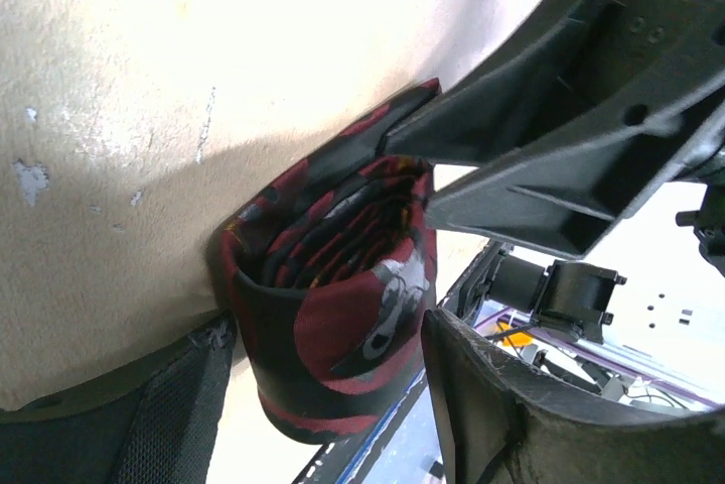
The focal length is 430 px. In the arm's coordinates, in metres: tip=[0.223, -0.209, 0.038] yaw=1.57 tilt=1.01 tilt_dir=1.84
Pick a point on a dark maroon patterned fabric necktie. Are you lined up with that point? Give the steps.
Dark maroon patterned fabric necktie: at (330, 242)
Where the gripper would land if lowered vertically: (337, 319)
Offset right in the image ≈ 0.016 m
Offset up in the image ≈ 0.018 m
Image right, in the arm's axes = (cos(yaw), sin(yaw)) = (cos(1.57), sin(1.57)) = (0.001, 1.000)
Image up, in the arm's axes = (-sin(yaw), cos(yaw)) = (-1.000, 0.001)
Move = offset right * image right + offset up * image up = 0.016 * (0.001, 1.000) + 0.018 * (-1.000, 0.001) = (-0.018, 0.016) m
Goal = tip + move = (0.223, -0.209) + (-0.018, 0.016) = (0.205, -0.193) m
Distance to move = sqrt((-0.018)^2 + 0.016^2) = 0.024 m
Lined up (within 0.02 m)? 0.024 >= 0.02, so no
